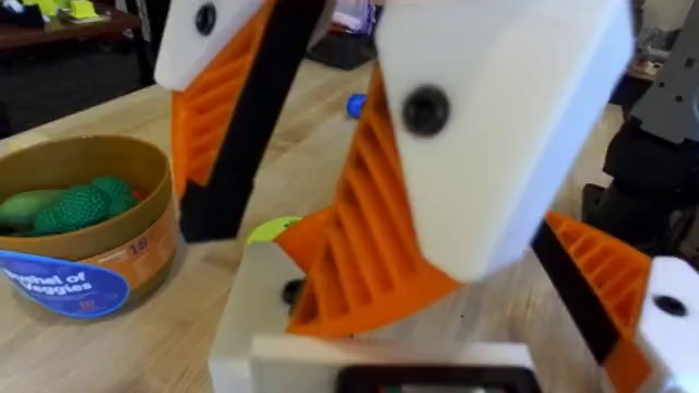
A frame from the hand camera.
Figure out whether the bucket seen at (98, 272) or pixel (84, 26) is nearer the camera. bucket seen at (98, 272)
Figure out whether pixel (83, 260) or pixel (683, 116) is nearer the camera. pixel (83, 260)
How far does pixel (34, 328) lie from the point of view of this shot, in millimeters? 313
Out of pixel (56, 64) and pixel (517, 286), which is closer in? pixel (517, 286)
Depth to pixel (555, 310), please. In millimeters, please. 376
